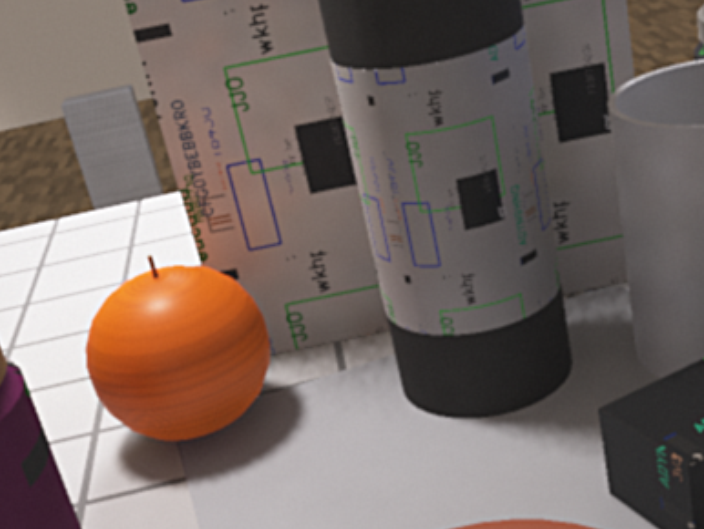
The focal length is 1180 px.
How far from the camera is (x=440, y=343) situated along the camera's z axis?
18.60 inches

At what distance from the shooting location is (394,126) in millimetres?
437

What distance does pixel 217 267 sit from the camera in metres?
0.556

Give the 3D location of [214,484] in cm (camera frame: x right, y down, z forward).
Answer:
(-5.6, 8.9, 48.0)

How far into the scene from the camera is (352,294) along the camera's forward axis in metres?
0.564

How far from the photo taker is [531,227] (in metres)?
0.460

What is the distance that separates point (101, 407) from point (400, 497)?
0.183 meters

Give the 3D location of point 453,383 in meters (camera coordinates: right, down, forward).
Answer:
(0.041, 0.049, 0.479)

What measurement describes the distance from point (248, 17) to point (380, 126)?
0.105m

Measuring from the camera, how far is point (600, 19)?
517 mm

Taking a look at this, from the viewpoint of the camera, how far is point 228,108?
20.73 inches

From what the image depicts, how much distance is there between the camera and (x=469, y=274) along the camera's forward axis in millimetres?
456

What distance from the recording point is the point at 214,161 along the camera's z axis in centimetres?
53.6

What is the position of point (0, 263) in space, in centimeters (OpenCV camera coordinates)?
(-22.7, 0.0, 77.6)
